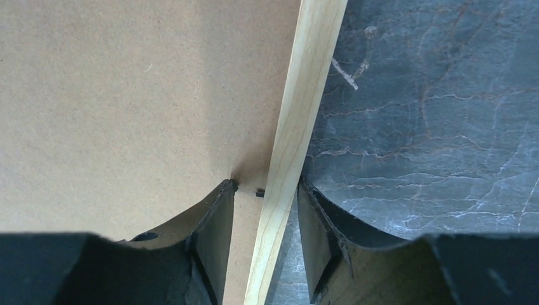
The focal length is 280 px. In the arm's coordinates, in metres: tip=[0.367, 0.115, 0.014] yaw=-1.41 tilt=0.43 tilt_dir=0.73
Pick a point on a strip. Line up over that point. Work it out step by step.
Strip: at (304, 104)
Going straight down, the gripper lands at: (265, 184)
Error right in the picture ≈ 0.019 m
Error up in the picture ≈ 0.049 m
Picture right, in the arm's axes = (cos(yaw), sin(yaw)) = (cos(-1.41), sin(-1.41)) = (0.160, -0.987)
Picture up, in the arm's axes = (-sin(yaw), cos(yaw)) = (0.987, 0.160)
Move = error right × picture right + error up × picture up = 0.019 × (0.160, -0.987) + 0.049 × (0.987, 0.160) = (0.051, -0.011) m
Goal = tip + move = (0.367, 0.115) + (0.051, -0.011) = (0.418, 0.104) m
Distance to move = √(0.051² + (-0.011)²) = 0.052 m
Lined up to begin with (within 0.02 m)? 0.052 ≥ 0.02, so no
